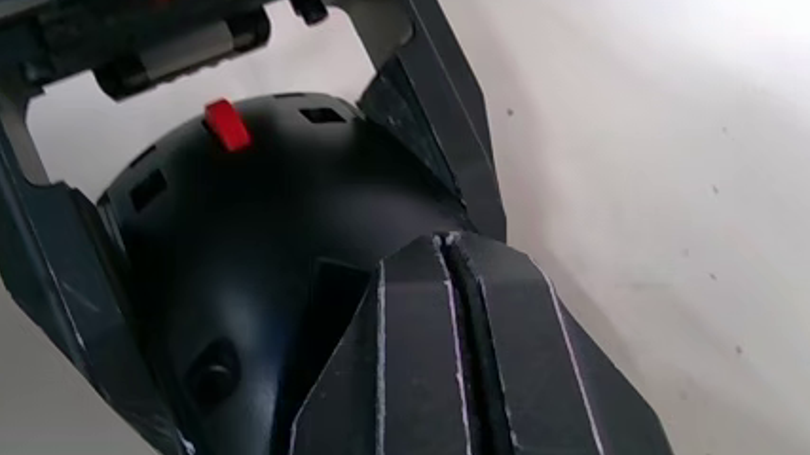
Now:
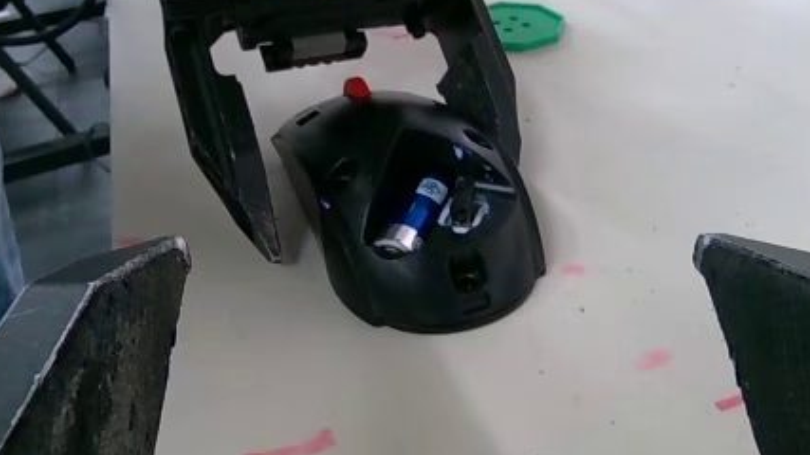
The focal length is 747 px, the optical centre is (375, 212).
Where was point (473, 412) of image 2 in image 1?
out of view
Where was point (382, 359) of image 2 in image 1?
out of view
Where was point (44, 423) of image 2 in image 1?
on the gripper
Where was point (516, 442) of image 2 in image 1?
out of view
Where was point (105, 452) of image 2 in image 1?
on the gripper
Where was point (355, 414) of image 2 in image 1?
out of view
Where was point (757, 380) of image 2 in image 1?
on the gripper
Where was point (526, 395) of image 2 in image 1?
out of view
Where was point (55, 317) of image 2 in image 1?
on the gripper
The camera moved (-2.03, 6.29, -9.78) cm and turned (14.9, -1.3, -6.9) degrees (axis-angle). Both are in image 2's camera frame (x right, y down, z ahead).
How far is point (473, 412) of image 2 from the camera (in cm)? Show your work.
In image 1: out of view, so can't triangulate
Depth ≈ 16.1 cm
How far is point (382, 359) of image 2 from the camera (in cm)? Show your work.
In image 1: out of view, so can't triangulate
Depth ≈ 17.6 cm
